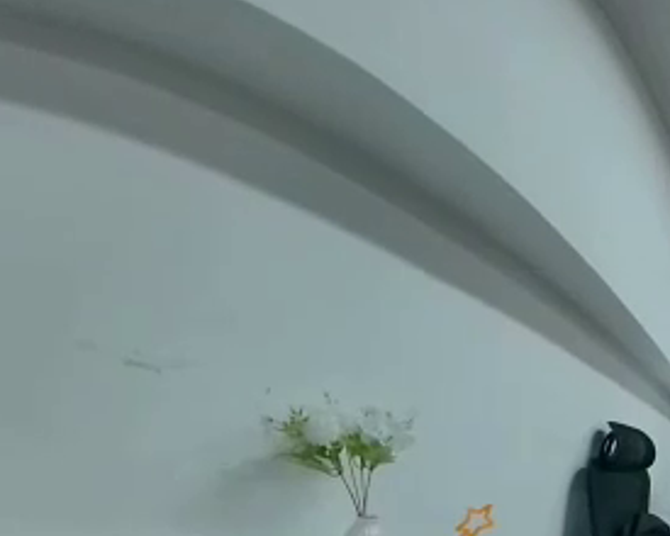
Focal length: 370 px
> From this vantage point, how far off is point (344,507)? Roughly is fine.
around 0.51m
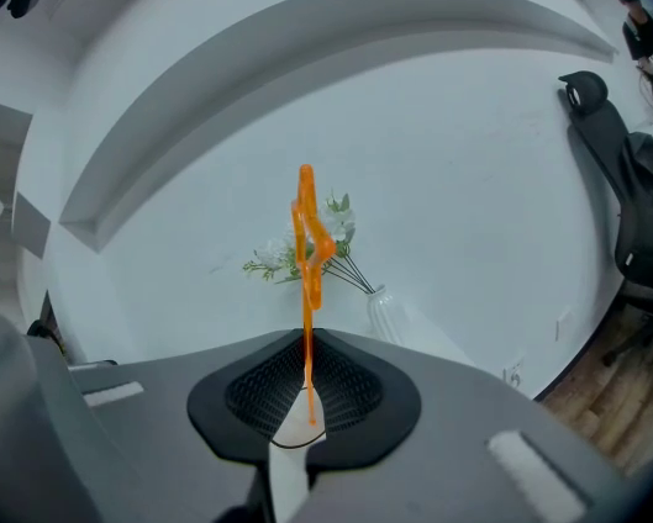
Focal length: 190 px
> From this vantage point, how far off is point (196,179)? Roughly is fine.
around 0.38m
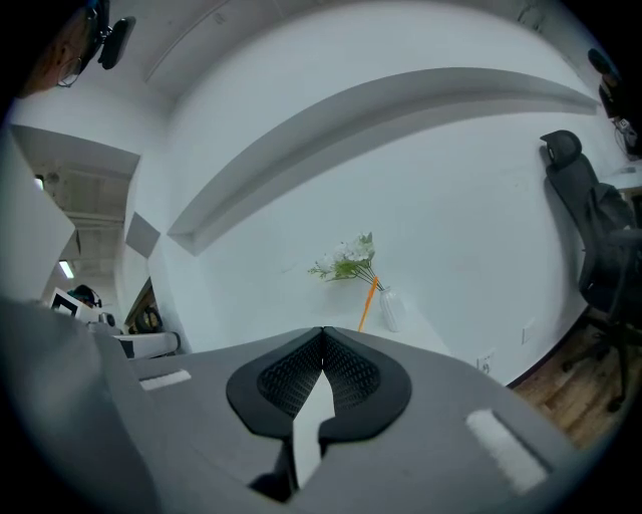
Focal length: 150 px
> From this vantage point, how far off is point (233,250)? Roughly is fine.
around 0.66m
